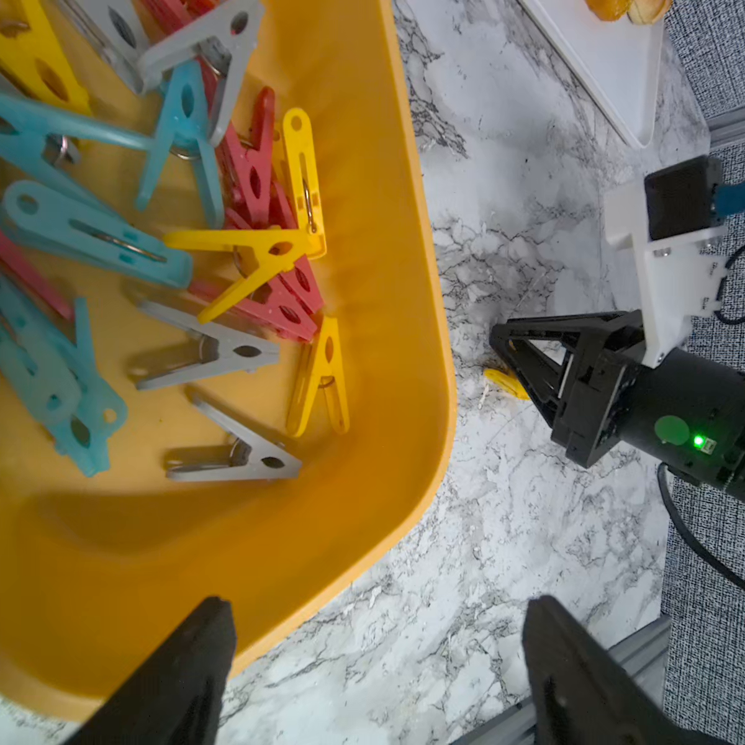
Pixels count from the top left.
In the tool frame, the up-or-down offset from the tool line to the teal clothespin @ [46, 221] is 7 cm up.
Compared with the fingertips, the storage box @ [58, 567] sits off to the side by 10 cm to the left.
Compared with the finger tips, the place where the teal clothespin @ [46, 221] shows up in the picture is higher.
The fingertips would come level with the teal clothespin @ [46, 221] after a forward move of 6 cm.
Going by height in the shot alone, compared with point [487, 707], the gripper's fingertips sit higher.
